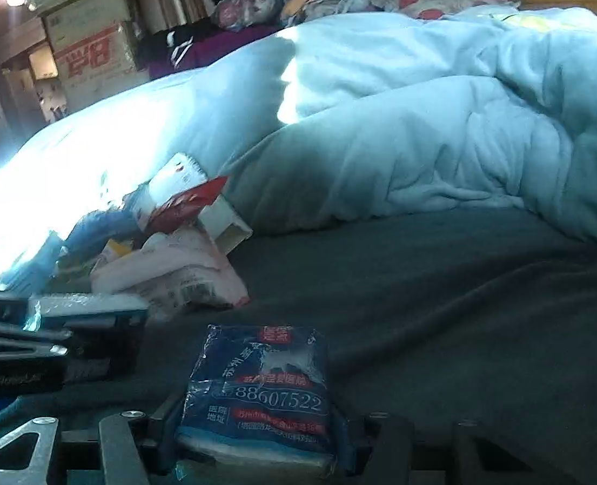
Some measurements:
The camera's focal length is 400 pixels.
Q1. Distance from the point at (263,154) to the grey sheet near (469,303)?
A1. 22.2 cm.

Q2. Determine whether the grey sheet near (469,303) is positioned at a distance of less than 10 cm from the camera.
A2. No.

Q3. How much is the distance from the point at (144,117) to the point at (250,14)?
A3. 129.8 cm.

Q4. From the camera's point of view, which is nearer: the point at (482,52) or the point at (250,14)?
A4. The point at (482,52).

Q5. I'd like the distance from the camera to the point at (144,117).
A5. 46.7 cm.

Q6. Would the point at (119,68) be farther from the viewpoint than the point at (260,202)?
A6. Yes.

